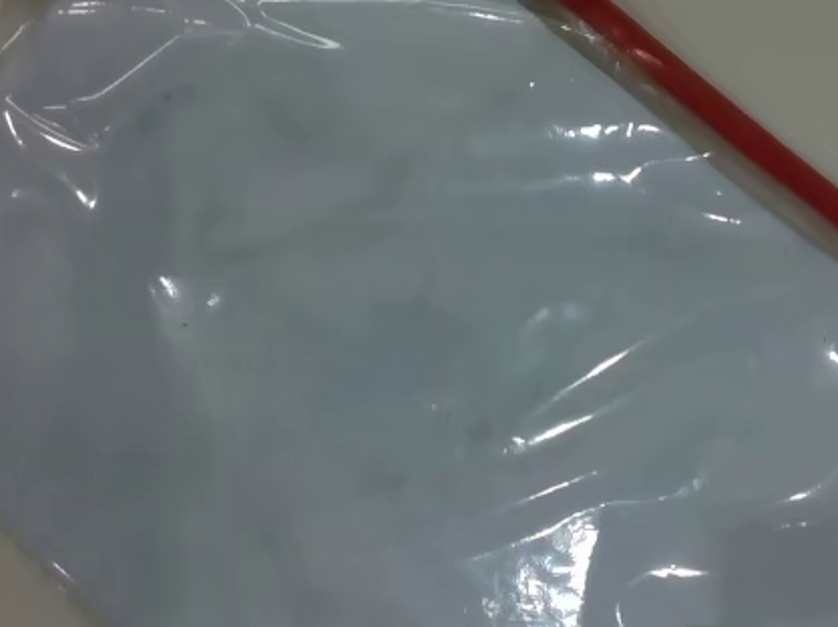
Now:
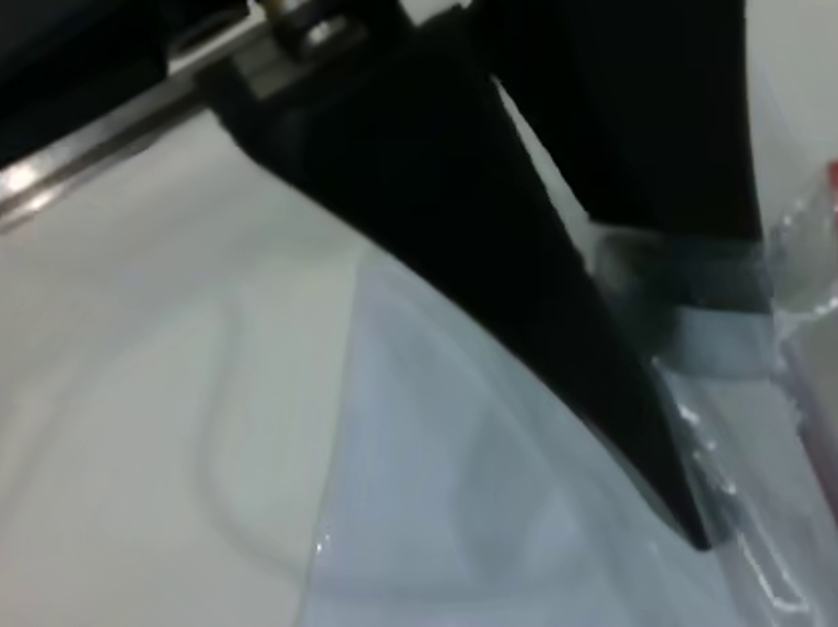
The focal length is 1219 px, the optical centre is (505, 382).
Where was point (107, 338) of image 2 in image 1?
out of view
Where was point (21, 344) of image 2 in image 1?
out of view
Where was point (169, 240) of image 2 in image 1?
out of view
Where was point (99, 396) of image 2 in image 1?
out of view
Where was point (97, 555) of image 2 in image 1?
out of view
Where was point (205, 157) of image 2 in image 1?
out of view
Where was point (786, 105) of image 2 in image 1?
out of view
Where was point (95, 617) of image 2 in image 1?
out of view
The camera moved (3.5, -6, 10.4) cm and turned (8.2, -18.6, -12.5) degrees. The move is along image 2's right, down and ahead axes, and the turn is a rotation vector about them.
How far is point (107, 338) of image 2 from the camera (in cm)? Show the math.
Match in image 1: out of view, so can't triangulate
Estimated depth: about 36.2 cm
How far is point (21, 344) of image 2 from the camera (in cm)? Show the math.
Match in image 1: out of view, so can't triangulate
Estimated depth: about 37.5 cm
